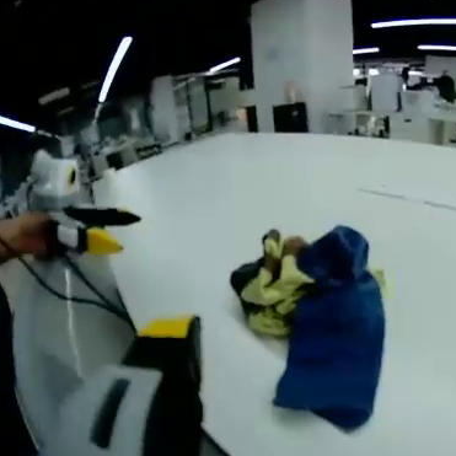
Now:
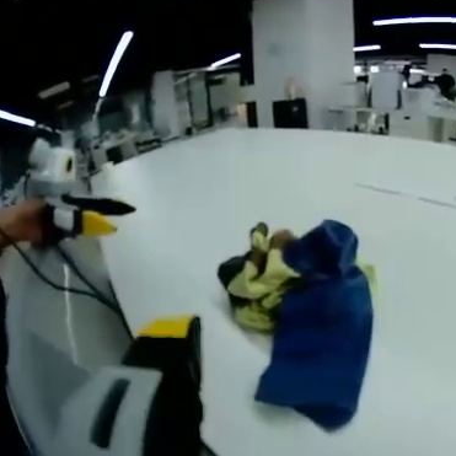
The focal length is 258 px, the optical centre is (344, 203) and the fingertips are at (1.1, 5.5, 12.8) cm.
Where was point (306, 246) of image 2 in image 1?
[319, 252]
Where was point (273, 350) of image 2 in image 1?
[288, 355]
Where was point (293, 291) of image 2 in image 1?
[307, 297]
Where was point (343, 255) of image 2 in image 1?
[356, 260]
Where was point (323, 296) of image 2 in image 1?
[337, 302]
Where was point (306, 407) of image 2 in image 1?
[324, 410]
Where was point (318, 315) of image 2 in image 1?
[333, 320]
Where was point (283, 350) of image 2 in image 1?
[298, 355]
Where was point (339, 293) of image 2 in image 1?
[352, 298]
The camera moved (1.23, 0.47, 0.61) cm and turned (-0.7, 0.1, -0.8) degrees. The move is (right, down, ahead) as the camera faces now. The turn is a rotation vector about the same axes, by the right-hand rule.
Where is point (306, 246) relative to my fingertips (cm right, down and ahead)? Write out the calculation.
Match in image 1: (319, 252)
Lens distortion: small
With the camera's turn undone = (319, 252) rotated by (0.7, -0.1, 0.8) degrees = (318, 248)
Disparity in x = 318 - 306 = 12 px
Pixels from centre = 318 - 344 = -26 px
Depth = (focal length * move right - pixels from centre * move ahead) / disparity = (258 * 1.23 - (-26) * 0.61) / 12 = (317.34 - (-15.86)) / 12 = 333.2 / 12 = 27.8 cm
Right of the camera = (x - centre x) * depth / focal length = (306 - 344) * 27.8 / 258 = -4.1 cm
Down from the camera = (y - centre y) * depth / focal length = (246 - 203) * 27.8 / 258 = 4.6 cm
Offset = (right, down, depth) - fingertips = (-4.1, 4.6, 27.8) - (1.1, 5.5, 12.8) = (-5.2, -0.9, 15.0) cm
Between the fingers? no
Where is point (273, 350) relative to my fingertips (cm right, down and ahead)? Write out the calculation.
Match in image 1: (288, 355)
Lens distortion: too large to triangulate
Depth ≈ 22.5 cm
Right of the camera ≈ -7.3 cm
Down from the camera ≈ 15.1 cm
Offset = (right, down, depth) - fingertips = (-7.3, 15.1, 22.5) - (1.1, 5.5, 12.8) = (-8.4, 9.6, 9.7) cm
Between the fingers? no
